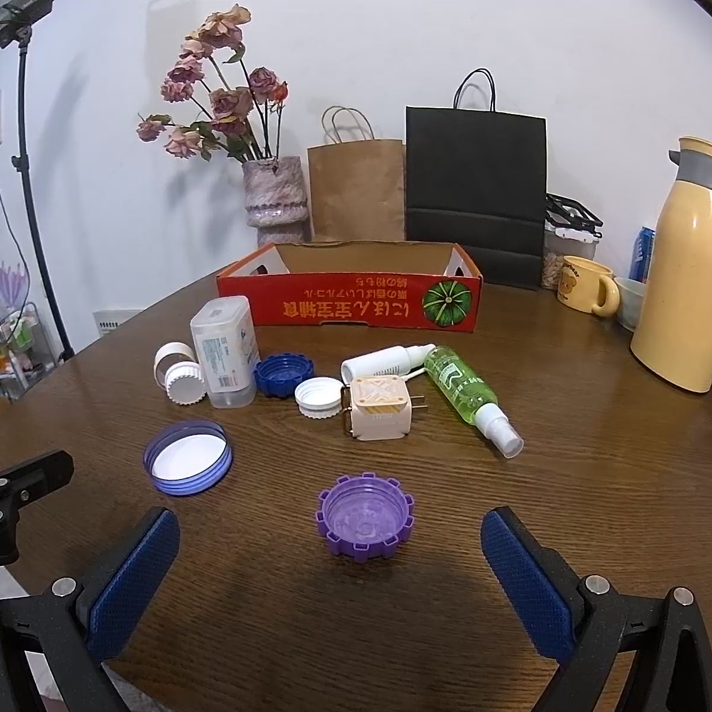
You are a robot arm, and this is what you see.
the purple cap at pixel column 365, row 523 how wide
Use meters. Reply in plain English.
For the purple cap at pixel column 365, row 523, the width is 0.051m.

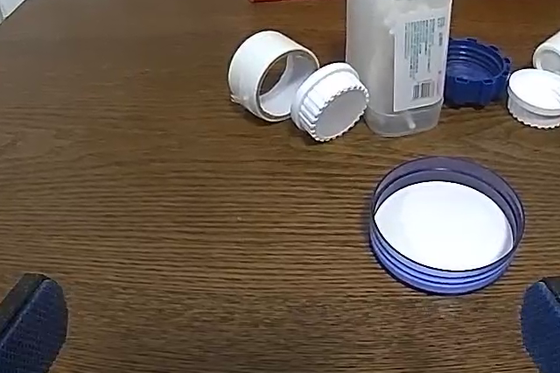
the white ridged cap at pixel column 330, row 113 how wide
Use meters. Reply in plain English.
For the white ridged cap at pixel column 330, row 113, the width is 0.038m.

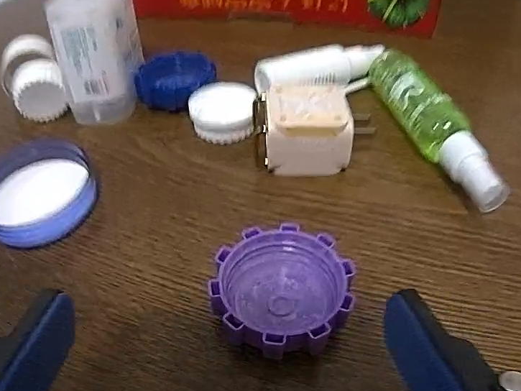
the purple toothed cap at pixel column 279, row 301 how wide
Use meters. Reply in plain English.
For the purple toothed cap at pixel column 279, row 301, the width is 0.051m.

